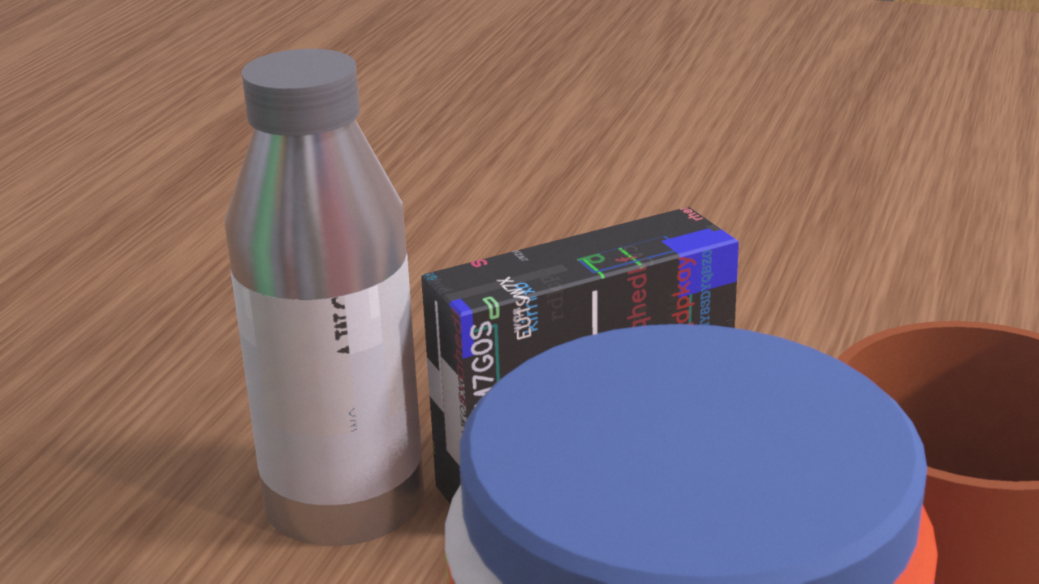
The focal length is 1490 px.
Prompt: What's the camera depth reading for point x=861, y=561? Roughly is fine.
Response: Around 234 millimeters.

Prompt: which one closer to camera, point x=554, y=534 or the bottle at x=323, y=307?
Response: Point x=554, y=534.

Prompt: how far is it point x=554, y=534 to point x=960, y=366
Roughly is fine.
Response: Around 189 millimeters.

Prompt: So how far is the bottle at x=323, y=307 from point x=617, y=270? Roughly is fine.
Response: Around 84 millimeters.

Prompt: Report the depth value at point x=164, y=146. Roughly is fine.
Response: Around 707 millimeters.

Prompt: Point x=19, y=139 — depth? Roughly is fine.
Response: Around 719 millimeters.

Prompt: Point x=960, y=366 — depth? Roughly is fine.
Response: Around 391 millimeters.

